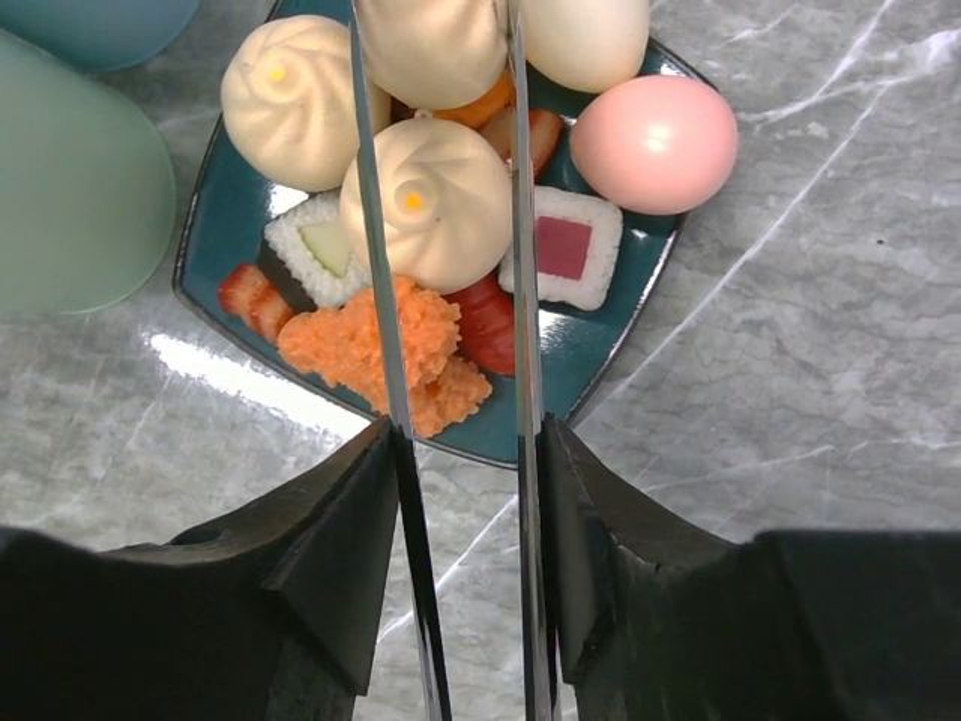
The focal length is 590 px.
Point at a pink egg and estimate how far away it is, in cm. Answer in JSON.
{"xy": [655, 141], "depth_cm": 19.5}
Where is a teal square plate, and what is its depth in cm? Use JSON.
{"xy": [234, 202], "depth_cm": 24.1}
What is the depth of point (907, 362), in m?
0.249
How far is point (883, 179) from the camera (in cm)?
24.4
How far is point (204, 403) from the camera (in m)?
0.270
